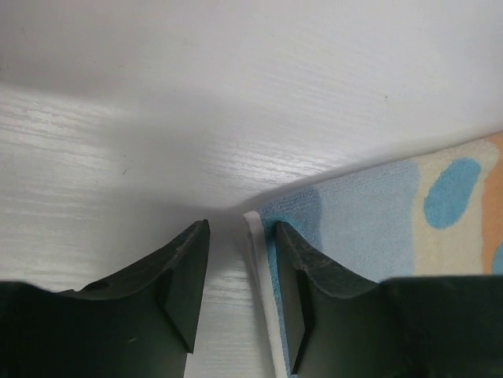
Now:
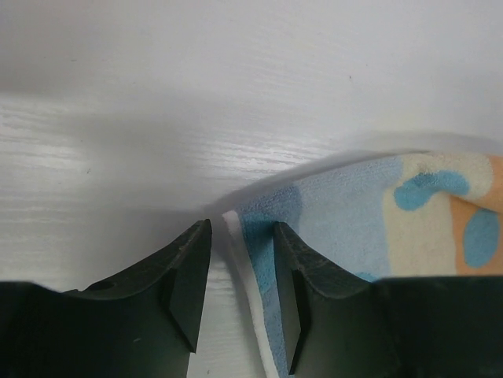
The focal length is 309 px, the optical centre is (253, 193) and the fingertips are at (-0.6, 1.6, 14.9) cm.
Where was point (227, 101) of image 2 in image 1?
[262, 113]
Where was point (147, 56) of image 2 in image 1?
[189, 64]
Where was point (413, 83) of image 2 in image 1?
[450, 107]
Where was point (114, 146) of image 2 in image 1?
[150, 149]
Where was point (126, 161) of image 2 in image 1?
[160, 164]
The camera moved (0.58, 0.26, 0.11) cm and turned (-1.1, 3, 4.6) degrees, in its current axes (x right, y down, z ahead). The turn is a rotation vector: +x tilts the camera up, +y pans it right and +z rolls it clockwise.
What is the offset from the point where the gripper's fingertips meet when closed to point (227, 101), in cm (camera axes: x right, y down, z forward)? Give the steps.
In image 1: (262, 113)
Lens distortion: small
Corrected for the turn = (262, 113) rotated by (1.1, -3, -4.6) degrees = (239, 107)
Shift in x = 239 - 227 = 12 px
Pixels from centre = 239 - 253 = -14 px
Depth = (focal length * move right - pixels from centre * move ahead) / shift = (309 * 0.58 - (-14) * 0.11) / 12 = (179.22 - (-1.54)) / 12 = 180.76 / 12 = 15.1 cm
Right of the camera = (x - centre x) * depth / focal length = (227 - 253) * 15.1 / 309 = -1.3 cm
Down from the camera = (y - centre y) * depth / focal length = (101 - 193) * 15.1 / 309 = -4.5 cm
Offset = (right, down, depth) - fingertips = (-1.3, -4.5, 15.1) - (-0.6, 1.6, 14.9) = (-0.7, -6.1, 0.2) cm
Between the fingers? no
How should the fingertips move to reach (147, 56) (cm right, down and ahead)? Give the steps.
In image 1: (189, 64)
Lens distortion: small
Corrected for the turn = (189, 64) rotated by (1.1, -3, -4.6) degrees = (161, 62)
Shift in x = 161 - 147 = 14 px
Pixels from centre = 161 - 253 = -92 px
Depth = (focal length * move right - pixels from centre * move ahead) / shift = (309 * 0.58 - (-92) * 0.11) / 14 = (179.22 - (-10.12)) / 14 = 189.34 / 14 = 13.5 cm
Right of the camera = (x - centre x) * depth / focal length = (147 - 253) * 13.5 / 309 = -4.6 cm
Down from the camera = (y - centre y) * depth / focal length = (56 - 193) * 13.5 / 309 = -6.0 cm
Offset = (right, down, depth) - fingertips = (-4.6, -6.0, 13.5) - (-0.6, 1.6, 14.9) = (-4.0, -7.6, -1.4) cm
Between the fingers? no
